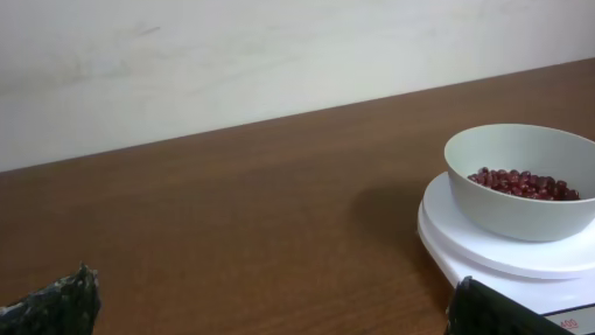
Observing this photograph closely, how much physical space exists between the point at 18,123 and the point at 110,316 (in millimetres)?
399

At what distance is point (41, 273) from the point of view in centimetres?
36.3

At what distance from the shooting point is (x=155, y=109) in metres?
0.586

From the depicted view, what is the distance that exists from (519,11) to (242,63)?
48.3 centimetres

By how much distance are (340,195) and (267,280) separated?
14.1 centimetres

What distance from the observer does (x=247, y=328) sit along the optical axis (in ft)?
0.952

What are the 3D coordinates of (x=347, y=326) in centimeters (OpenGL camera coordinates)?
(3.7, -11.8, -28.5)

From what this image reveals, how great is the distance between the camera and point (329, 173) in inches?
18.70

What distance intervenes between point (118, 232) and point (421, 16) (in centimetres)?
55.1

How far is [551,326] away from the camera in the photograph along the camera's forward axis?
2.84 inches

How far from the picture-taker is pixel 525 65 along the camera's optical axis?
710 millimetres

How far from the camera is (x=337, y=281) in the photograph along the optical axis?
1.058ft

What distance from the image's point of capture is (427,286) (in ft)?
1.017

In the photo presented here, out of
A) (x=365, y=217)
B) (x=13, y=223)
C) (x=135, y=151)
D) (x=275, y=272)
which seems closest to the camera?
(x=275, y=272)

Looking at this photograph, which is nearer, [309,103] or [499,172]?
[499,172]

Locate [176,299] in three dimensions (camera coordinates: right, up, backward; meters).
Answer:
(-0.104, -0.113, -0.321)

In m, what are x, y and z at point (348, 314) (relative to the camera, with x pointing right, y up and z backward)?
(0.039, -0.113, -0.294)

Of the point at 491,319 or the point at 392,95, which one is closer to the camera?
the point at 491,319

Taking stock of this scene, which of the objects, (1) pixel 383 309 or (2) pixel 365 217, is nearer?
(1) pixel 383 309

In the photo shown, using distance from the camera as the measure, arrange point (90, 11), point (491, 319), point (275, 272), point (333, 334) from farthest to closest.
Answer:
point (90, 11), point (275, 272), point (333, 334), point (491, 319)

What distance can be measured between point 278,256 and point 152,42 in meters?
0.377

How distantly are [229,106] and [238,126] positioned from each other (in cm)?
3.6

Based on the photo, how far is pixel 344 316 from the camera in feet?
0.959
